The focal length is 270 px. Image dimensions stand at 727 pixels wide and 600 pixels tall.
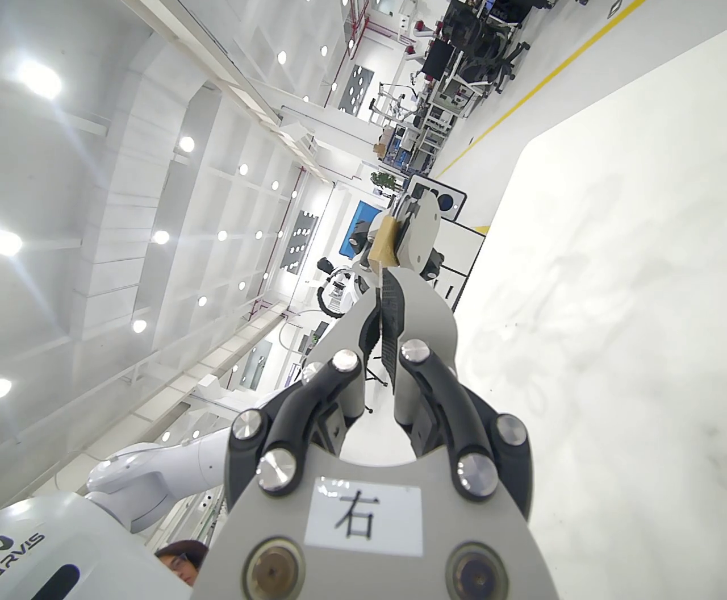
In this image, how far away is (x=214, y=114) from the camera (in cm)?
348.4

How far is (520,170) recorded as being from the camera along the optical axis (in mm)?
521

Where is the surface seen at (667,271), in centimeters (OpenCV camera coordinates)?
(24.4, -1.2, 20.5)

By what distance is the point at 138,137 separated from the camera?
268.8 cm

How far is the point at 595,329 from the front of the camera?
0.254 metres

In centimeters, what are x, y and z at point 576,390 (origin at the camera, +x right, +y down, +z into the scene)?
(20.1, 9.8, 25.1)

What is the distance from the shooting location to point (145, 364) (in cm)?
387.1

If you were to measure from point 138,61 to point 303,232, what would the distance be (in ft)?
13.296

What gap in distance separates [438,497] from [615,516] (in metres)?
0.239

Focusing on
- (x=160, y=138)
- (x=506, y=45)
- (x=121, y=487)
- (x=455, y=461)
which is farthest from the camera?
(x=506, y=45)

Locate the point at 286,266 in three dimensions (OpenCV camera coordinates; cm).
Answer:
(-183.9, -47.7, 634.1)

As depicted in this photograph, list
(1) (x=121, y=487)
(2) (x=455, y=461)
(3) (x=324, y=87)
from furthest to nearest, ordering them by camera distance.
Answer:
(3) (x=324, y=87) → (1) (x=121, y=487) → (2) (x=455, y=461)

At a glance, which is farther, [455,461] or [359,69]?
[359,69]

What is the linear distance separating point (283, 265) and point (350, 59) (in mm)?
4772

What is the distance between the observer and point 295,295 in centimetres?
633.1

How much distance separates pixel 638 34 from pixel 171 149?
13.793 ft

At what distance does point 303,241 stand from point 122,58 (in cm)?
424.1

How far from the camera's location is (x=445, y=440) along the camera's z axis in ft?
0.221

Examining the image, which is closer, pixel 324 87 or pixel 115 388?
pixel 115 388

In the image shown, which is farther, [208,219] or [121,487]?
[208,219]

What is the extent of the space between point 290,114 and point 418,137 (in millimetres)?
2377

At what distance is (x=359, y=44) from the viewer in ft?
18.687

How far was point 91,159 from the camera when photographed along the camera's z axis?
7.913 ft
